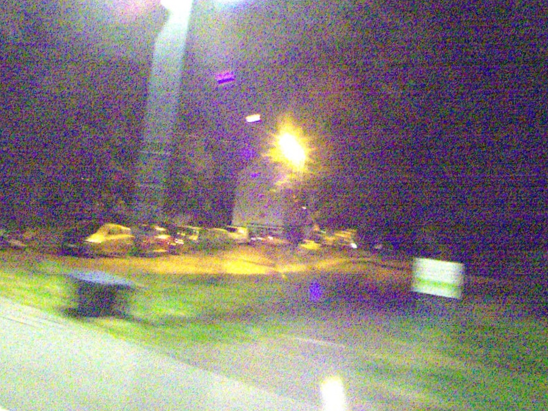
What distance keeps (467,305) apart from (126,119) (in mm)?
28207

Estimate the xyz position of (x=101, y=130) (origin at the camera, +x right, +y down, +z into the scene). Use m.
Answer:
(-9.52, -3.93, 33.42)

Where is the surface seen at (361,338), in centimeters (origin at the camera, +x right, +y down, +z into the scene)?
(157, 229, 1064)

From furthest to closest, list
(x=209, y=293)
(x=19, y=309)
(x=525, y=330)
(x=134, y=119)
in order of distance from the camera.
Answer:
(x=134, y=119) → (x=209, y=293) → (x=525, y=330) → (x=19, y=309)

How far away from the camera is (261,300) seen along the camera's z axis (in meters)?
13.1

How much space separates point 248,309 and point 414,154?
3120cm

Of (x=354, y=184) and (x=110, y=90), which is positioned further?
(x=354, y=184)

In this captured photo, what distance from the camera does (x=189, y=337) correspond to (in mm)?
8210

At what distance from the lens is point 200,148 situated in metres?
48.6

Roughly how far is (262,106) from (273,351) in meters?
5.41

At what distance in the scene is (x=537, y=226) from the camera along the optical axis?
71.6ft

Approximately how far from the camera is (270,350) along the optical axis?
852 centimetres

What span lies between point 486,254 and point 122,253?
15571 millimetres

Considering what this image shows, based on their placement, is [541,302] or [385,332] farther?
[541,302]

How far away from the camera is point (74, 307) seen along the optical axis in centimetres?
941

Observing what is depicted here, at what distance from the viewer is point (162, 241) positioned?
31384mm

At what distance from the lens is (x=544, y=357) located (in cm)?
1014

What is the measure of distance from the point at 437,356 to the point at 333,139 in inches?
1272

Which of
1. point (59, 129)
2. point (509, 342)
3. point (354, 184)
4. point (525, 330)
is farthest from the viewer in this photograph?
point (354, 184)

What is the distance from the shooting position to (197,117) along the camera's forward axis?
57.9 metres

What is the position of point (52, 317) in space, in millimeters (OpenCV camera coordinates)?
(-3359, 1635, 9032)

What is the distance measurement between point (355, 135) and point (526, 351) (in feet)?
88.4

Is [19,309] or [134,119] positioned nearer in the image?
[19,309]
